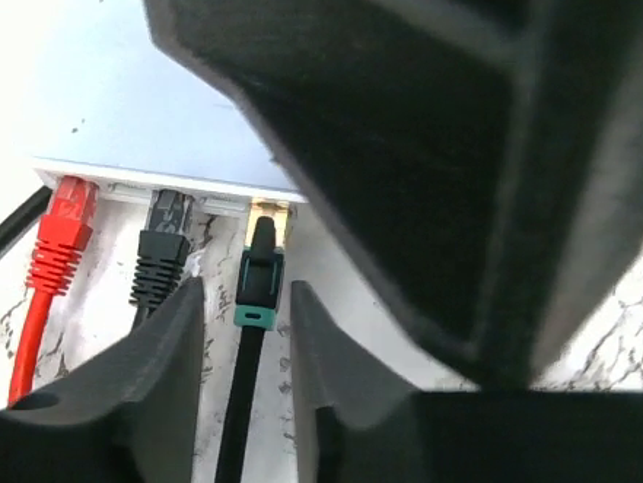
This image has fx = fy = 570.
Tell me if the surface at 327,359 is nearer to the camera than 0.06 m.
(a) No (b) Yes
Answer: a
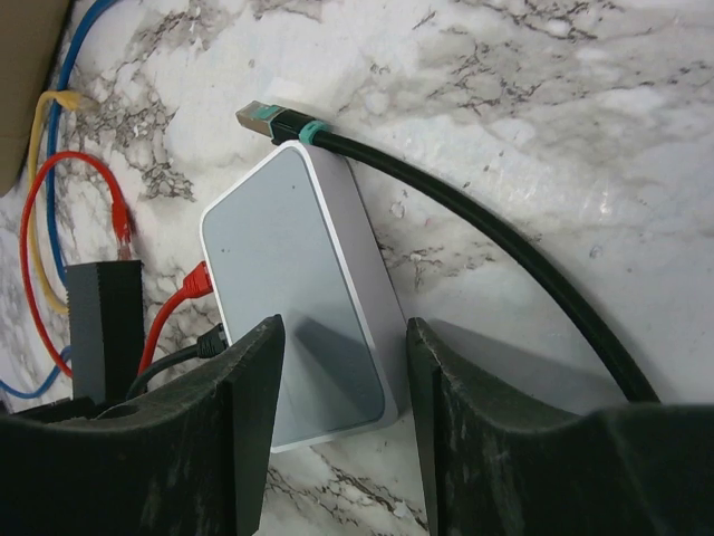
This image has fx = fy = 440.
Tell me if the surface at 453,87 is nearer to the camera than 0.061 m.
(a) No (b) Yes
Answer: a
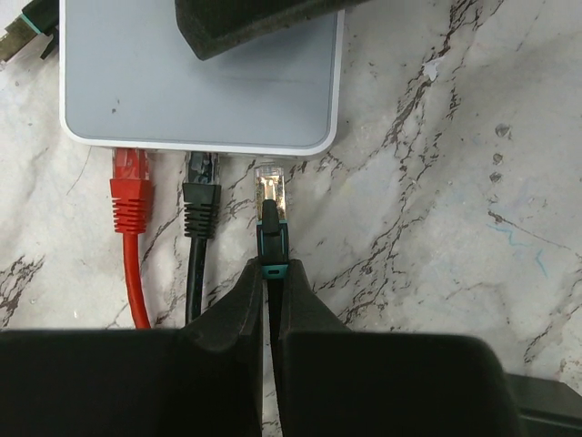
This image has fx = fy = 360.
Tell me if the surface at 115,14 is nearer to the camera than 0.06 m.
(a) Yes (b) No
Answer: b
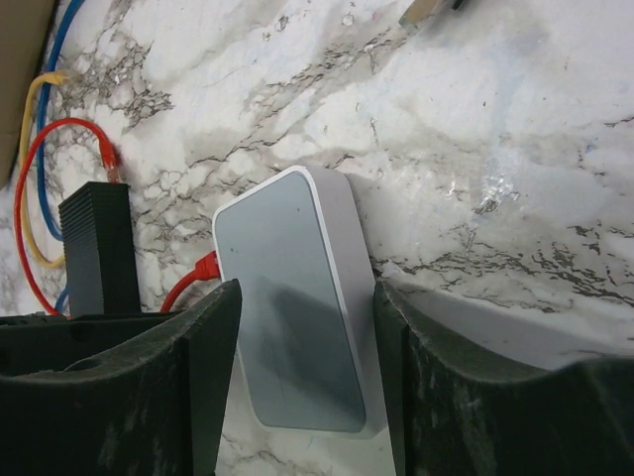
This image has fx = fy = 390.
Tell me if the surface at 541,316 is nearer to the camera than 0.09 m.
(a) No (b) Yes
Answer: a
